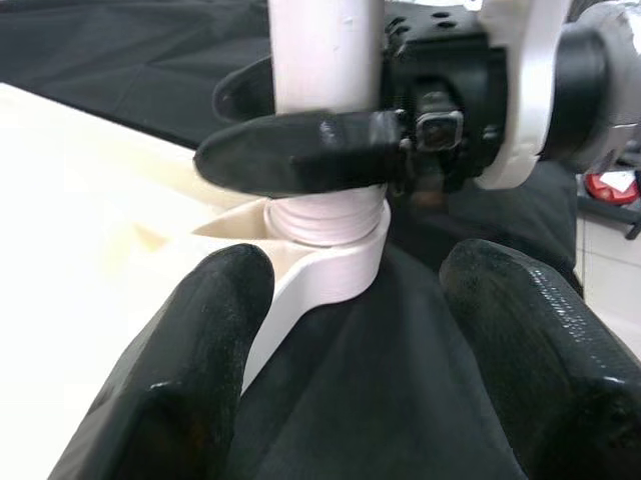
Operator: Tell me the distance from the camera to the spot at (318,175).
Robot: Approximately 4.5 in.
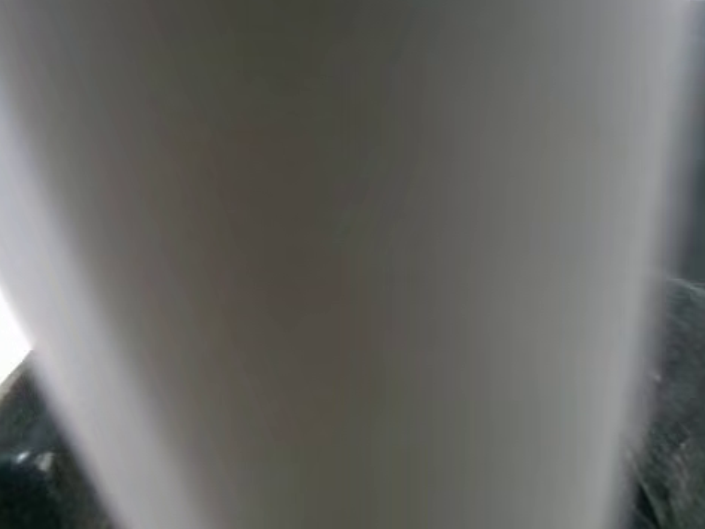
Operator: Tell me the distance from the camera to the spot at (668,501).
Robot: Approximately 2.7 in.
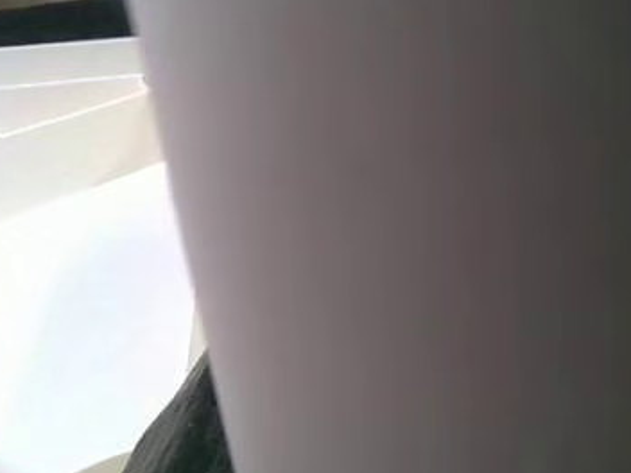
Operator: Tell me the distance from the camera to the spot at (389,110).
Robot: Approximately 1.8 in.
